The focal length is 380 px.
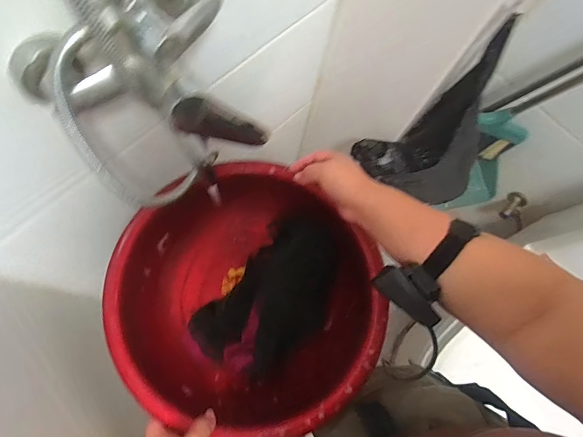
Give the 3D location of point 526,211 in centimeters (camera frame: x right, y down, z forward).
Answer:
(69.5, -2.1, 121.9)

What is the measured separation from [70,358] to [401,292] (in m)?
0.425

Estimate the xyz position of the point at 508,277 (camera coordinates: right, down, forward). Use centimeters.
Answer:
(18.9, 5.2, 35.7)

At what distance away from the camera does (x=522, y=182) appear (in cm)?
118.3

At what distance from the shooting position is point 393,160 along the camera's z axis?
2.765ft

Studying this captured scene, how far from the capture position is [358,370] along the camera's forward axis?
46.7cm

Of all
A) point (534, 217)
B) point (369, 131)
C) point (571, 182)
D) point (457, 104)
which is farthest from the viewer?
point (534, 217)

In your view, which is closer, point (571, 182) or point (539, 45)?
point (539, 45)

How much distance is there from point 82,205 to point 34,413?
0.315m

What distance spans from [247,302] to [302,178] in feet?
0.716

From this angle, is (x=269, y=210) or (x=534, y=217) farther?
(x=534, y=217)

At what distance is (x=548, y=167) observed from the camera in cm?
109.0

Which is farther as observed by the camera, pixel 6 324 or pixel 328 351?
pixel 328 351

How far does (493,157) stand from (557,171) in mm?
165

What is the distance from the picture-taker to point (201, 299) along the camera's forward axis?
0.602 metres

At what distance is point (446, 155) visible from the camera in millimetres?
806

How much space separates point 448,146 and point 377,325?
462 mm

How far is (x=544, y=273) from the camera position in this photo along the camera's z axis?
0.348 metres

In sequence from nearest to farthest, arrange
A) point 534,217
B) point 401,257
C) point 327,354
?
point 401,257, point 327,354, point 534,217

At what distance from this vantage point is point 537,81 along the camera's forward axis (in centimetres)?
101.8

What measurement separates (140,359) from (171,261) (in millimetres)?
154

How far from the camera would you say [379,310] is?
1.618ft

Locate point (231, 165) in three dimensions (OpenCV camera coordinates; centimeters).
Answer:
(-9.1, -7.9, 56.4)
